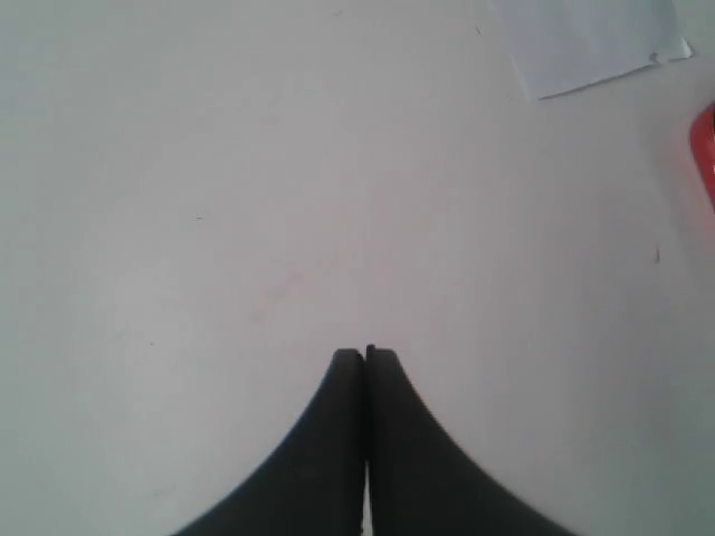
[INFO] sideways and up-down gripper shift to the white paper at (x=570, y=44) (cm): 13.3 right / 6.7 up
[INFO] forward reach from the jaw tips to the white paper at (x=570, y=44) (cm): 26.8
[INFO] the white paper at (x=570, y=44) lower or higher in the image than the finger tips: higher
